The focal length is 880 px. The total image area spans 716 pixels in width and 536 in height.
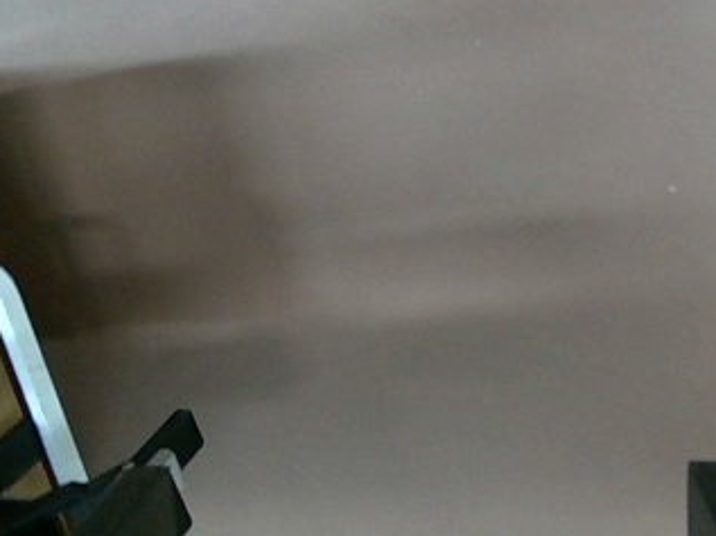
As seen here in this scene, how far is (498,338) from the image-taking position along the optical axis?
1.745ft

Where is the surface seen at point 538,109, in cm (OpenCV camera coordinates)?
(9.9, -8.6, 46.7)

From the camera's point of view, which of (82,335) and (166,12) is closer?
(166,12)

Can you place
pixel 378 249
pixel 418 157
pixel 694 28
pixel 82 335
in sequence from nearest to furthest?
pixel 694 28 < pixel 418 157 < pixel 378 249 < pixel 82 335

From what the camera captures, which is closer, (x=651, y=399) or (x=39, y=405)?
(x=39, y=405)

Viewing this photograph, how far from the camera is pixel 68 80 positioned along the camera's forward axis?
562mm

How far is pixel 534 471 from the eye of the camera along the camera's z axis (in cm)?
56.1

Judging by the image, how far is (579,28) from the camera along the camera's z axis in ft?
1.446

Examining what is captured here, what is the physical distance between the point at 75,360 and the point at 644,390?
0.389 m

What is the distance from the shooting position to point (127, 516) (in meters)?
0.144

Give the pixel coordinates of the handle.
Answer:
(23, 353)

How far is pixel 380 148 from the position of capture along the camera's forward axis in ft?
1.669

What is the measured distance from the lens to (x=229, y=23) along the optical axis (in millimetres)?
511

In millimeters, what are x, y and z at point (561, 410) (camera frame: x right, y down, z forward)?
(125, 87, 536)

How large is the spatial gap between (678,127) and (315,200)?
21.9cm

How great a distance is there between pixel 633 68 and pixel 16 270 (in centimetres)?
43.5

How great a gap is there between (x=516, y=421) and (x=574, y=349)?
0.065m

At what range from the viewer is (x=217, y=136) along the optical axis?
0.543 meters
